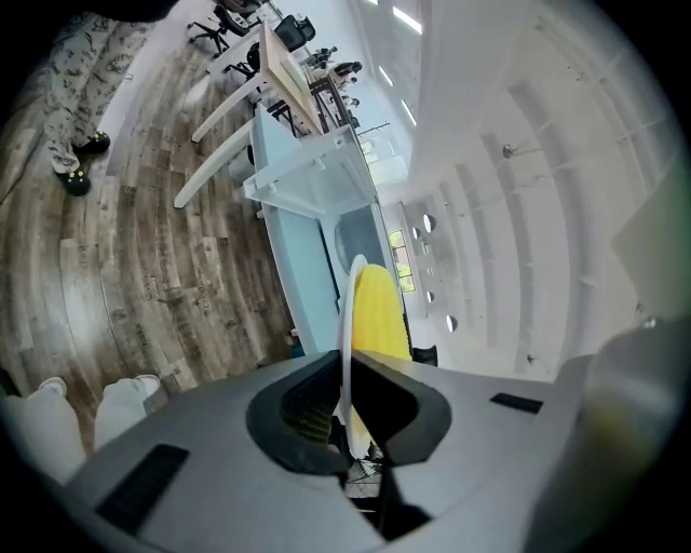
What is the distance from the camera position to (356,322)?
0.370ft

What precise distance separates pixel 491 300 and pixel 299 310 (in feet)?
17.424

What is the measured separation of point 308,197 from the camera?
39.6 centimetres

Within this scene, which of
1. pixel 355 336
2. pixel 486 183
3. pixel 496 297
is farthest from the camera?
pixel 496 297

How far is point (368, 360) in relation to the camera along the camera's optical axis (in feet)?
0.288

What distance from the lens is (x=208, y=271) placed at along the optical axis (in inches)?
31.45

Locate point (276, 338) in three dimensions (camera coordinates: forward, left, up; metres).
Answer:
(1.213, 0.557, -0.509)

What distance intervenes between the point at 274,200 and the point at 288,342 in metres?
1.286

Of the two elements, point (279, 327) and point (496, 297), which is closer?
point (279, 327)

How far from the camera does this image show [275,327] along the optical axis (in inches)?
48.41

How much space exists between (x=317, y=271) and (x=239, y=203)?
1060mm

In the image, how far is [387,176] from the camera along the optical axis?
4692mm

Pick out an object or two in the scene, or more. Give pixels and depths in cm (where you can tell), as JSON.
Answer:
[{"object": "plate", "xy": [348, 324]}, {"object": "corn", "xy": [378, 313], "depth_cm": 12.0}]

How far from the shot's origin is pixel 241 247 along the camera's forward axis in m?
1.062

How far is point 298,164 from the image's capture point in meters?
0.245

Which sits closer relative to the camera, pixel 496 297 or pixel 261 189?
pixel 261 189

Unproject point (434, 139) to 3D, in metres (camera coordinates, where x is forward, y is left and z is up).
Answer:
(2.516, -1.815, 2.790)

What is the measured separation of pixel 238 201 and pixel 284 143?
0.871 m
